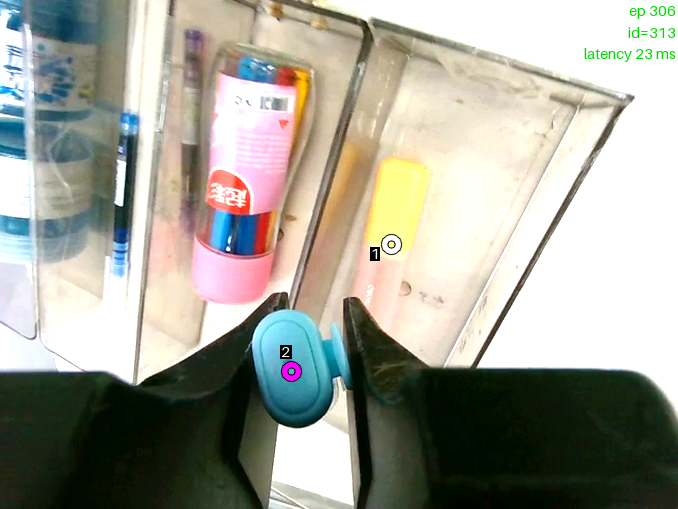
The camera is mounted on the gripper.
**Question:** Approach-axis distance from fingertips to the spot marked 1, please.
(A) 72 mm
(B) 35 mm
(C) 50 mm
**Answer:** (C) 50 mm

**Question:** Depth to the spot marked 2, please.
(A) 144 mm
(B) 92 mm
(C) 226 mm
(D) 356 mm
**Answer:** (B) 92 mm

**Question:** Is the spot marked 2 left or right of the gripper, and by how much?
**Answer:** 3 mm left

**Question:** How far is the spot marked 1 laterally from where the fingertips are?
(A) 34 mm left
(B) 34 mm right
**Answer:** (B) 34 mm right

